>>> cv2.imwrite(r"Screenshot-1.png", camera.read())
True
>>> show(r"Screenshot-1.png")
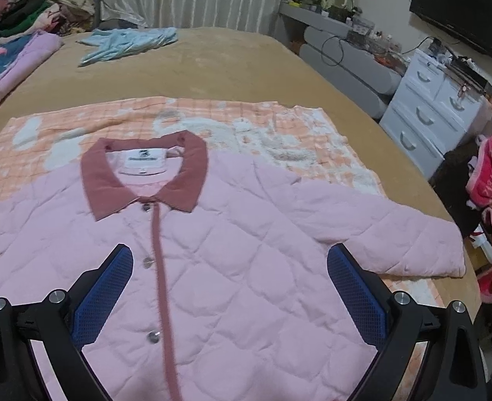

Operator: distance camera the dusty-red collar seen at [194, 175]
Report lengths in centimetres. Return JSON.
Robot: {"answer_cm": 38.8}
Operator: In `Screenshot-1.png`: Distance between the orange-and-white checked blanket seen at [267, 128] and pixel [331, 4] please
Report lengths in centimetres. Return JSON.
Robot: {"answer_cm": 253.1}
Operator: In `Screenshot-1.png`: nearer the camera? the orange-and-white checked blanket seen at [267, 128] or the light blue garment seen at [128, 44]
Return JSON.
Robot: {"answer": "orange-and-white checked blanket"}
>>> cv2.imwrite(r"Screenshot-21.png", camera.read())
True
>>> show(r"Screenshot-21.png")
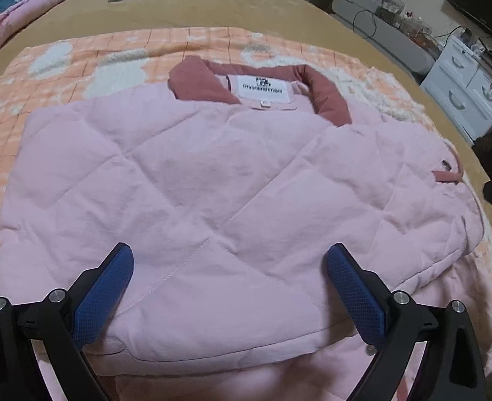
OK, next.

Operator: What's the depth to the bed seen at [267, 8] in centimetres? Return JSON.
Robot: {"answer_cm": 66.9}
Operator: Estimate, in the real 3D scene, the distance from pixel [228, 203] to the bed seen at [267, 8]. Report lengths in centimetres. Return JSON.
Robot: {"answer_cm": 89.2}
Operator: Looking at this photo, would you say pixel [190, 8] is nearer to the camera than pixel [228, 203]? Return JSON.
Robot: {"answer": false}
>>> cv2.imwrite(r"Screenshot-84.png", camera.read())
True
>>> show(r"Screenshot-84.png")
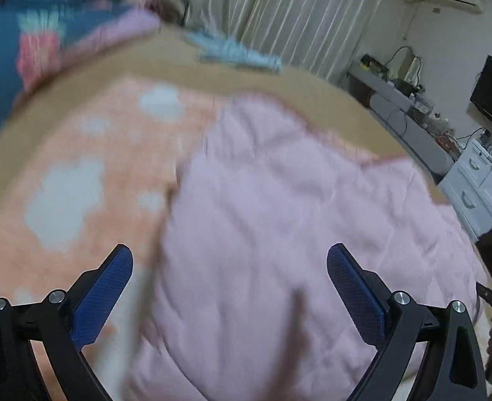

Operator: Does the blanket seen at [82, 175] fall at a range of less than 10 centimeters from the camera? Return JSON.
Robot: {"answer": false}
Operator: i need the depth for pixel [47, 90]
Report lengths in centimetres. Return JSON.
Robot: {"answer_cm": 34.0}
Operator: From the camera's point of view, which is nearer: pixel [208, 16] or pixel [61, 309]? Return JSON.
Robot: {"answer": "pixel [61, 309]"}
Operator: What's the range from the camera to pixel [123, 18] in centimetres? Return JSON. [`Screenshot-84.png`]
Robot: {"answer_cm": 68.7}
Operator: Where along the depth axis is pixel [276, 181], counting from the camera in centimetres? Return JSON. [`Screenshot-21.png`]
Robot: {"answer_cm": 13.9}
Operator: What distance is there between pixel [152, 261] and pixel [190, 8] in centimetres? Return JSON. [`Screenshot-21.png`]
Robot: {"answer_cm": 70.3}
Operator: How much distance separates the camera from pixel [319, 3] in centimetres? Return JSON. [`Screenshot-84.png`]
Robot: {"answer_cm": 182.2}
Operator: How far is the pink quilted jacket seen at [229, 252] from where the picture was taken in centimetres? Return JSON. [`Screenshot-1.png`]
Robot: {"answer_cm": 32.2}
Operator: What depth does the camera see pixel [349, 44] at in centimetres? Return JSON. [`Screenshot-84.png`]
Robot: {"answer_cm": 215.3}
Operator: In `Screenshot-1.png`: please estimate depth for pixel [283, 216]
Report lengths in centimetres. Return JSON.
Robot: {"answer_cm": 37.2}
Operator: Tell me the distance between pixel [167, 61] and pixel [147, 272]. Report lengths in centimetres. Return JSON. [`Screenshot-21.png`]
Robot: {"answer_cm": 33.8}
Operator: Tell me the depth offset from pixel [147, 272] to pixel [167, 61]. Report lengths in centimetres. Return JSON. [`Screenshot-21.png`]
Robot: {"answer_cm": 21.5}
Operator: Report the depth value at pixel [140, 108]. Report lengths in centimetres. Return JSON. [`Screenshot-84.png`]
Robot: {"answer_cm": 40.1}
